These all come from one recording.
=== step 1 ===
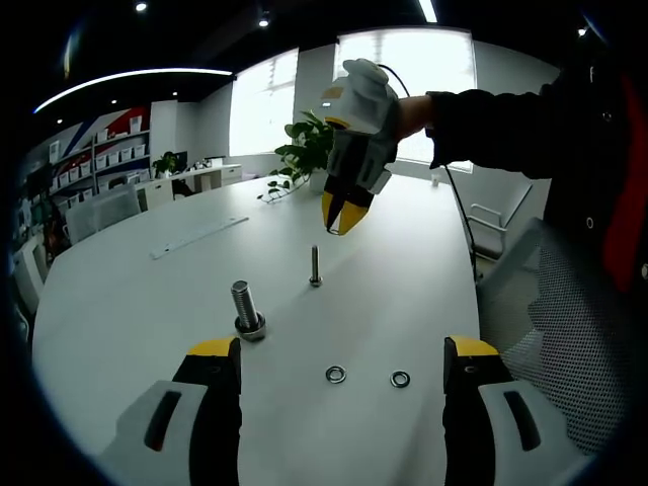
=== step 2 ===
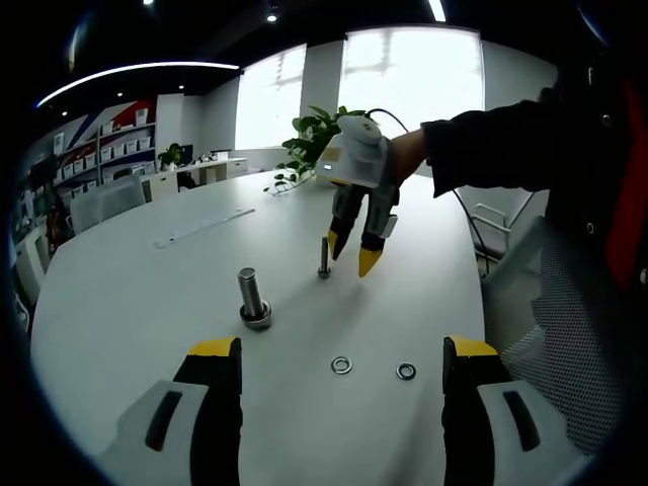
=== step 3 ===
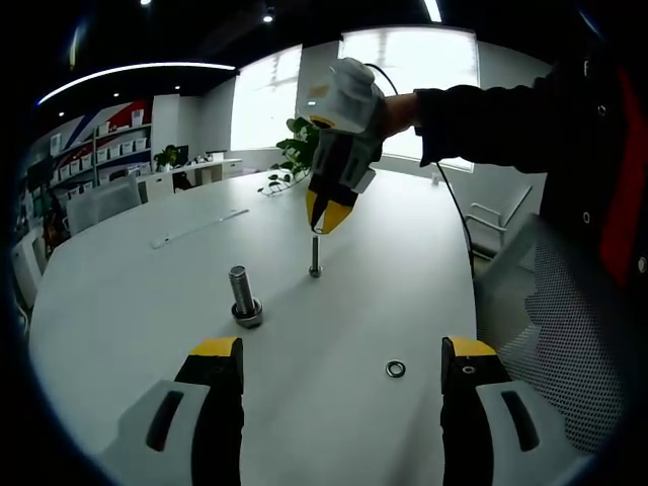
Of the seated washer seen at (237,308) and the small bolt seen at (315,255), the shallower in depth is the seated washer.
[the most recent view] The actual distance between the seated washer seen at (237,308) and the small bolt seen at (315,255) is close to 0.130 m.
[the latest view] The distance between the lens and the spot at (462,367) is 0.073 m.
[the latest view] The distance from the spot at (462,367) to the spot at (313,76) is 3.310 m.
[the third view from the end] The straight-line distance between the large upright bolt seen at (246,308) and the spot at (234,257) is 0.207 m.
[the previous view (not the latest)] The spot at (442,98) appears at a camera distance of 1.724 m.
